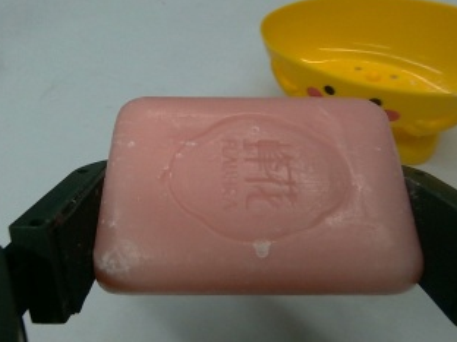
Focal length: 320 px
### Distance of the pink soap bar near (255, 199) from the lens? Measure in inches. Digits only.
3.0

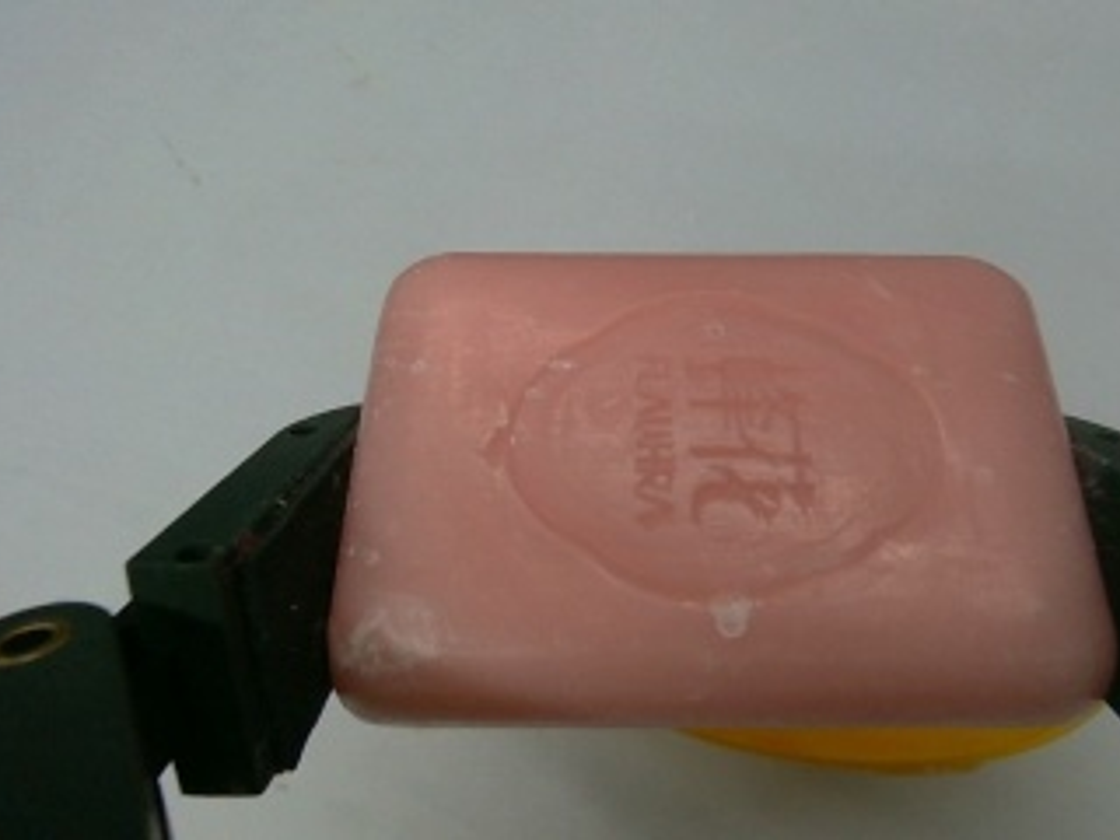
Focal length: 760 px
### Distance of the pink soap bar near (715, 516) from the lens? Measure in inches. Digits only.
2.9

